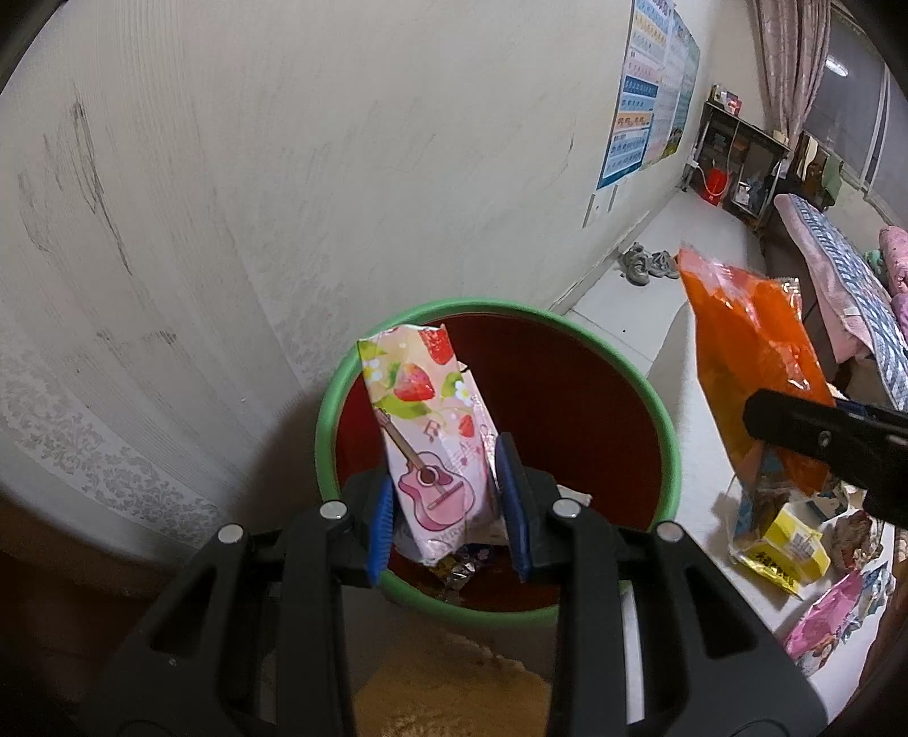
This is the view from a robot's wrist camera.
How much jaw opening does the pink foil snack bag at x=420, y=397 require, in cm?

Around 2.9cm, I'd say.

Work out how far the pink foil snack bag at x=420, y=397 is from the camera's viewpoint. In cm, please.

Its depth is about 10.3cm.

